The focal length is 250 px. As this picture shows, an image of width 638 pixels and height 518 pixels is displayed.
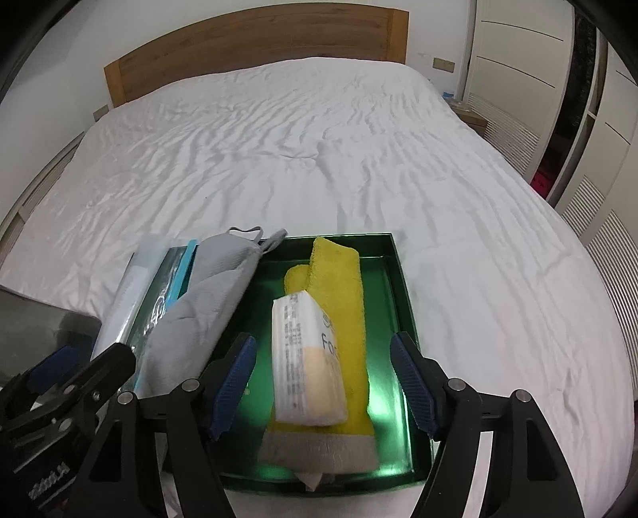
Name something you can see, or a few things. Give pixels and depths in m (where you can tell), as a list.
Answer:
- green tray (402,287): 0.200 m
- wooden headboard (247,51)
- yellow mitt (343,279): 0.202 m
- bed (279,139): 0.428 m
- grey padded eye mask (203,303)
- white packet (307,362): 0.117 m

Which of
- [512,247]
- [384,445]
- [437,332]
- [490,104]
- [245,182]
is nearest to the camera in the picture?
[384,445]

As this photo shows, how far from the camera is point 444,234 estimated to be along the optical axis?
0.851ft

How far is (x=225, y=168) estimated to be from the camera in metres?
0.364

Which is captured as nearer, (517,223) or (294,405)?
(294,405)

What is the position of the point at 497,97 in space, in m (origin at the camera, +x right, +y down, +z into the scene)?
(0.997, -0.995, 0.864)

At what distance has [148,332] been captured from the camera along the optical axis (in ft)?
0.548

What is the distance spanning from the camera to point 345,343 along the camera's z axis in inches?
6.58

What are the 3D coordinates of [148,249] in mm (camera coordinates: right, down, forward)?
(-187, -24, 217)

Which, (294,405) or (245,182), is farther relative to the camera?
(245,182)

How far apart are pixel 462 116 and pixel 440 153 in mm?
1022

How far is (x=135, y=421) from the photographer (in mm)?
50

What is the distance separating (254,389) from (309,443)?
74 millimetres

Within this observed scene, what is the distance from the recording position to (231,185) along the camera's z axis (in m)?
0.331

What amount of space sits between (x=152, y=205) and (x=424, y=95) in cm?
83.7

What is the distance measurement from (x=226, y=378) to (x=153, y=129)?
3.031 feet

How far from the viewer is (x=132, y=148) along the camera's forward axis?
52.2 centimetres

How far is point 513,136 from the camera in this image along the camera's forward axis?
0.872m
